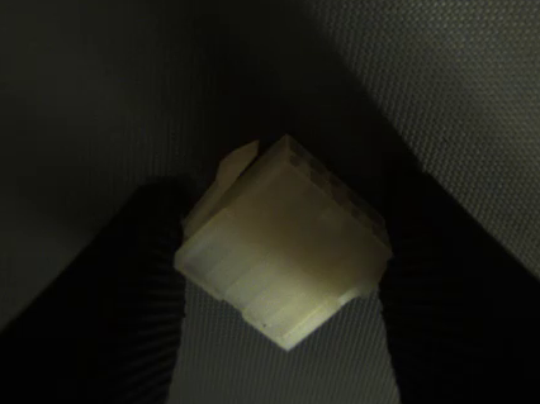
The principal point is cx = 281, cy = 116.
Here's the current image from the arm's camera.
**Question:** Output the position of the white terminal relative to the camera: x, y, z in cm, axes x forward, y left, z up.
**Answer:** 11.7, 0.0, -2.1

